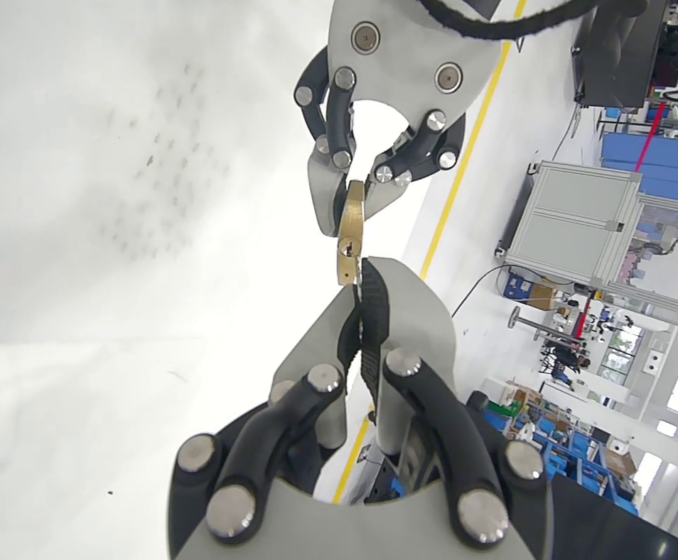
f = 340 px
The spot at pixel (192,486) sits 7.0 cm from the camera.
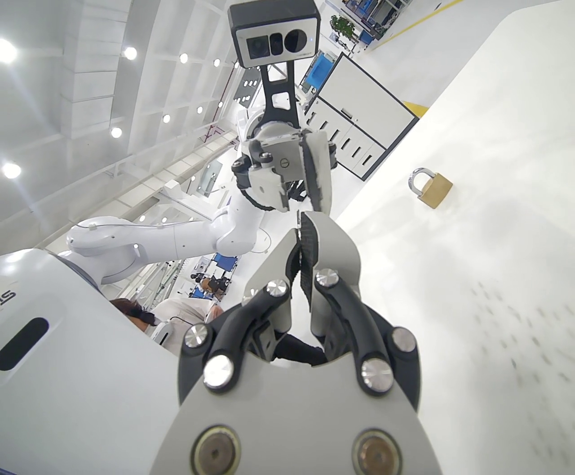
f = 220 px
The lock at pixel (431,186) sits 30.5 cm from the camera.
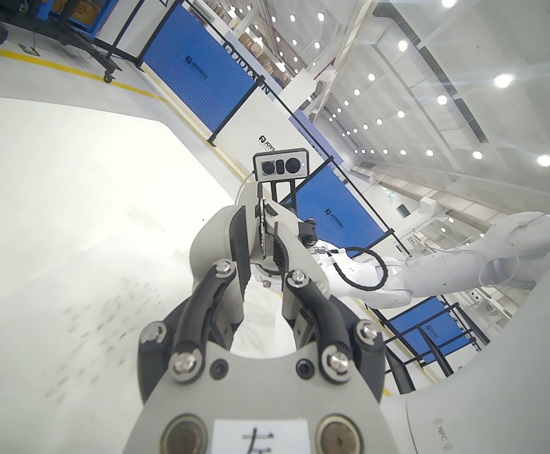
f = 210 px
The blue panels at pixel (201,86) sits 267.5 cm from the camera.
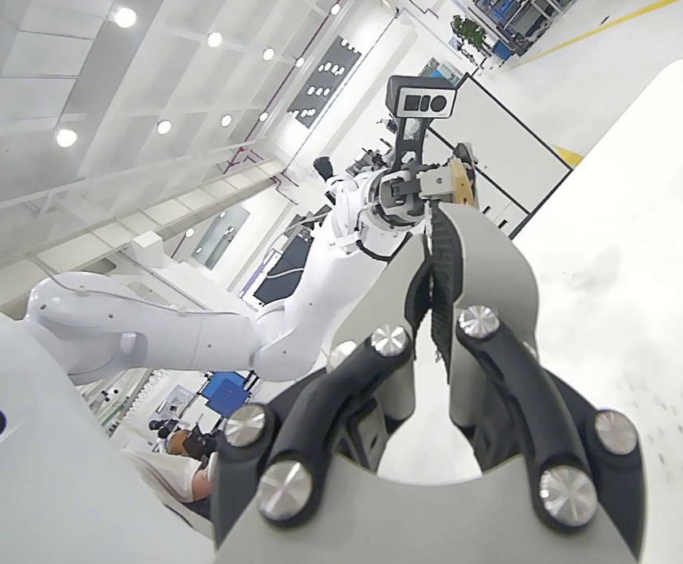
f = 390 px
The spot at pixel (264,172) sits 660.0 cm from the camera.
